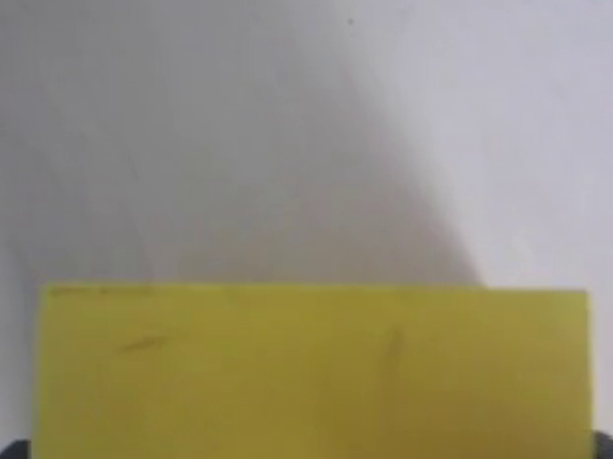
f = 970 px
**Depth check: which is nearer the camera, the surface at (x=231, y=136) or the surface at (x=188, y=306)?**
surface at (x=188, y=306)

**How much is the distance from the surface at (x=231, y=136) to the surface at (x=188, y=306)? (Unit: mm) A rough figure will do.**
75

**how far away is the surface at (x=399, y=251) from the camera in this shot
(Unit: mm) A rough figure will do.**
170

**Let me know the depth of the surface at (x=505, y=223). (Unit: mm) A rough figure will do.**
170

**Where along the depth axis is the surface at (x=594, y=131), counting from the camera? (Unit: mm) A rough figure will do.**
171

**I'd like the distance from the camera to the surface at (x=505, y=44). (Unit: mm) A rough figure will do.**
173

**Looking at this photo, what's the depth of the surface at (x=286, y=158)? (Unit: mm) A rough figure will do.**
173

